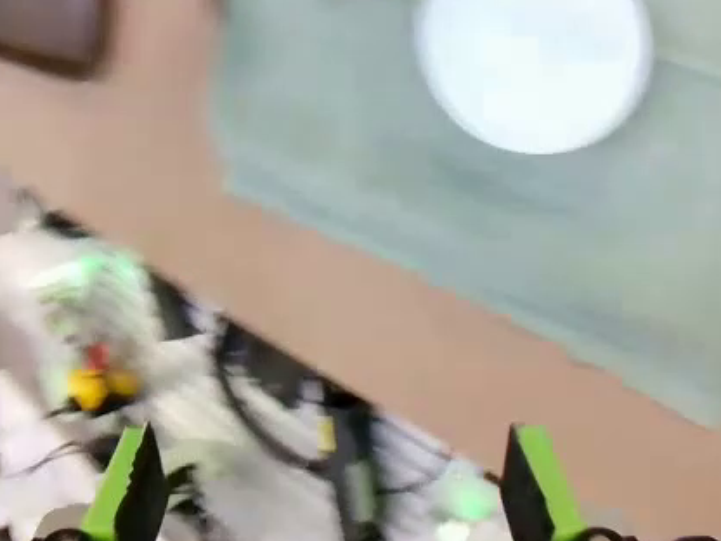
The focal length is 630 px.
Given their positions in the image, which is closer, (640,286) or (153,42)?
(640,286)

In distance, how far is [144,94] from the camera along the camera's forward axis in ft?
1.774

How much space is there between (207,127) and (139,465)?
424 millimetres

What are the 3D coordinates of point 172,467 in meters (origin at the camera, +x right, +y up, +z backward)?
(-0.247, -0.262, -0.781)

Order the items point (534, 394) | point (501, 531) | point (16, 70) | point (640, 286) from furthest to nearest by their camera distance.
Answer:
point (16, 70)
point (501, 531)
point (534, 394)
point (640, 286)

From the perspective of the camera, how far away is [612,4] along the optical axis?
26.4 centimetres

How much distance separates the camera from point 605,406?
36.8 cm

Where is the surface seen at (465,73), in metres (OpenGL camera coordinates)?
(0.055, 0.102, -0.314)

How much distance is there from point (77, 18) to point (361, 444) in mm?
541

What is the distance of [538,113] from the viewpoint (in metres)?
0.297

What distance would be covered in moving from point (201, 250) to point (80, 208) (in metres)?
0.205

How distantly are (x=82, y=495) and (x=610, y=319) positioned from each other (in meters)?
1.029

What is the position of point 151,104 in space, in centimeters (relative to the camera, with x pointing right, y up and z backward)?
(-18.9, 15.1, -53.8)

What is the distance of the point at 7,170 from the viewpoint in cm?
73.7

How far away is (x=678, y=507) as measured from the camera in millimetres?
349

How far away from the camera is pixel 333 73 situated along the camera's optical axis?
16.26 inches

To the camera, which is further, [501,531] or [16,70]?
[16,70]

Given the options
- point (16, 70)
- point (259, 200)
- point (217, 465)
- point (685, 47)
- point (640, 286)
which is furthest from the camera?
point (217, 465)

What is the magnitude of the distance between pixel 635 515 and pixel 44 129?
70.3cm

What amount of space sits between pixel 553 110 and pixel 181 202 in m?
0.361

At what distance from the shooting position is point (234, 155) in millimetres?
467

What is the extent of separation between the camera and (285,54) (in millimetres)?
428

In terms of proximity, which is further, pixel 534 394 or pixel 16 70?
pixel 16 70
